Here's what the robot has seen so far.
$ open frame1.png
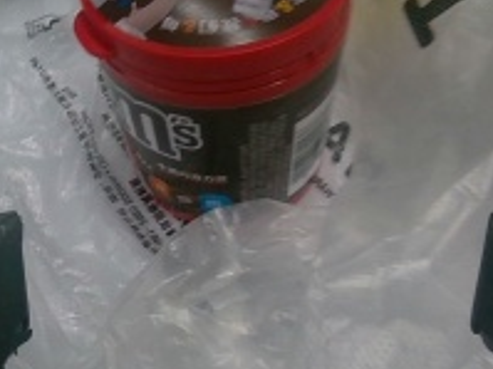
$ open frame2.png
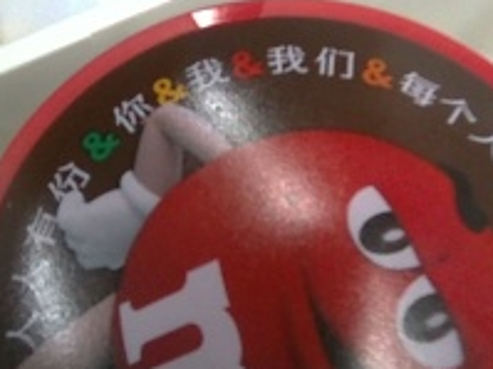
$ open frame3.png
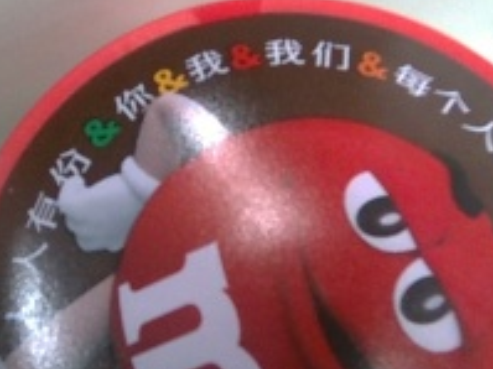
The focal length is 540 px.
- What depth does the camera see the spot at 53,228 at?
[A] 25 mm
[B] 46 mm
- B
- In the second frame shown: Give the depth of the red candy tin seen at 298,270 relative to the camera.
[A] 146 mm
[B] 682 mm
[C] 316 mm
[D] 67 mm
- D
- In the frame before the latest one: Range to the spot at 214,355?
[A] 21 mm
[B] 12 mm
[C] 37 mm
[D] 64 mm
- D
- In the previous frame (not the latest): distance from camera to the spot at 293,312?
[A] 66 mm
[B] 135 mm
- A
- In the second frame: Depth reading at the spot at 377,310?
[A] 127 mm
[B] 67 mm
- B
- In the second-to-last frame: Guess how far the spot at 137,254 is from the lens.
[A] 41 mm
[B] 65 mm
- B
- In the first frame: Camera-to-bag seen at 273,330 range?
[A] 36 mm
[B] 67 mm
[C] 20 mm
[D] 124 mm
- D
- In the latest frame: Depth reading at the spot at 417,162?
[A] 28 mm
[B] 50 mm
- B
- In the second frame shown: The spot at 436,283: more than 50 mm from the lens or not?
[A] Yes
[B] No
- A
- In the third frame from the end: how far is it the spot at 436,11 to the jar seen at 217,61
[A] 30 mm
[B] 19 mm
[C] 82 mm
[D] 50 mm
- C
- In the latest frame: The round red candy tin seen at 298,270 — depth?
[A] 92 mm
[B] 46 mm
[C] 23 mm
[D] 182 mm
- B
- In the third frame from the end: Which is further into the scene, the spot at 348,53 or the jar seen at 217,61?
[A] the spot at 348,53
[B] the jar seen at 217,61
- A
